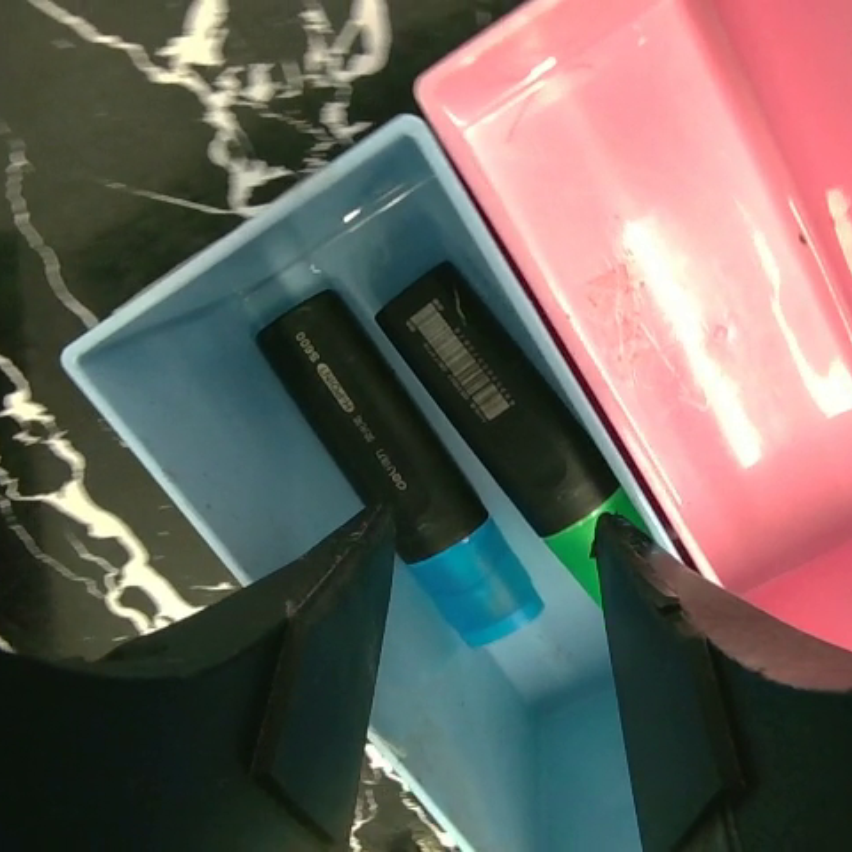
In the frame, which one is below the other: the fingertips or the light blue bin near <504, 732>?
The light blue bin near <504, 732>.

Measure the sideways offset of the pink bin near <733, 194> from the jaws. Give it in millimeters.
60 millimeters right.

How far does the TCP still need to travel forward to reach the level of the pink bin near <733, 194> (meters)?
0.080 meters.

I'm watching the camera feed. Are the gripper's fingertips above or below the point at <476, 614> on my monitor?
Above.

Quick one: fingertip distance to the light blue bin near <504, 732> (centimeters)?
8.2 centimeters.

